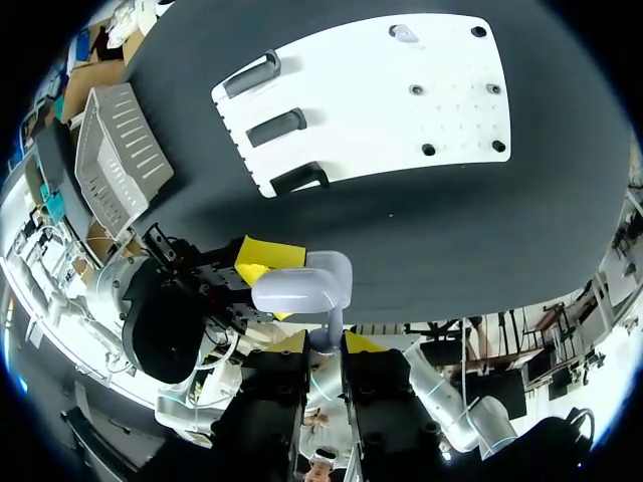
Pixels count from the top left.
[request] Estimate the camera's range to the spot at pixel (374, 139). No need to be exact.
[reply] 18 centimeters
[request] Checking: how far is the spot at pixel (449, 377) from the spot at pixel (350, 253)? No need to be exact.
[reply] 86 centimeters
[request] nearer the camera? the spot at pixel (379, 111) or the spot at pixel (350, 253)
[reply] the spot at pixel (379, 111)
